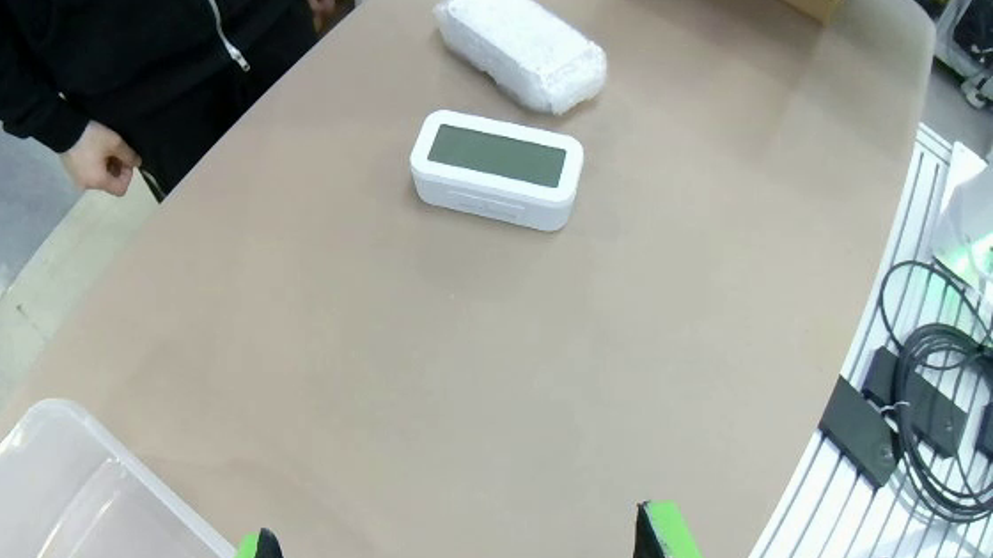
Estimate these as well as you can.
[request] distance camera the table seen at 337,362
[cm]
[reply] Around 50.5 centimeters.
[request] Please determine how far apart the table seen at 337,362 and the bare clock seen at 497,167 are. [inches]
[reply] approx 7.9 inches
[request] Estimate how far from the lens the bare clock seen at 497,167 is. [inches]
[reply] Roughly 19.6 inches from the viewpoint.
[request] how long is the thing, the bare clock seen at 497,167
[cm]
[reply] Roughly 13.5 centimeters.
